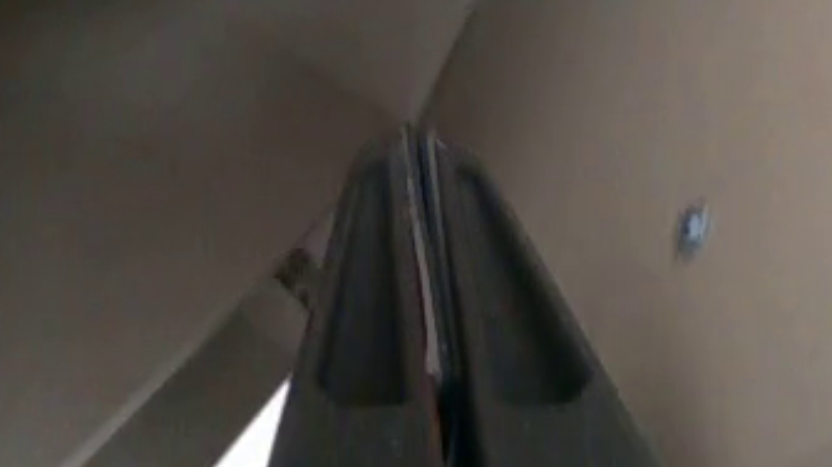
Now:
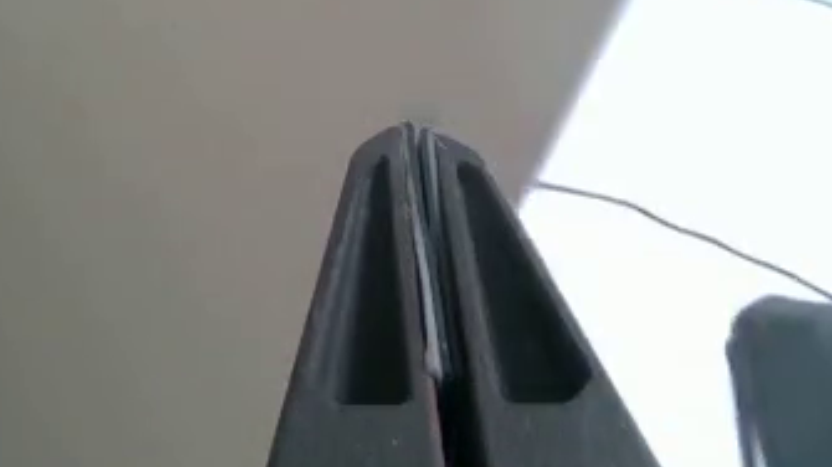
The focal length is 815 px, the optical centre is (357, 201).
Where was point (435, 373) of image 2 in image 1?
on the gripper
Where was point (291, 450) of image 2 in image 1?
on the gripper
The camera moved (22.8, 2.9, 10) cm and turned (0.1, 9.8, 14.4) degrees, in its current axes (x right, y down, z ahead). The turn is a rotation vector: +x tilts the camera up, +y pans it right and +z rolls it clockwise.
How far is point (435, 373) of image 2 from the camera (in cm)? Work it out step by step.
Match in image 1: it moves with the camera, so can't triangulate
Depth ≈ 8.2 cm
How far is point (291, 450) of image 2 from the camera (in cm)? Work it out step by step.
Match in image 1: it moves with the camera, so can't triangulate
Depth ≈ 7.4 cm
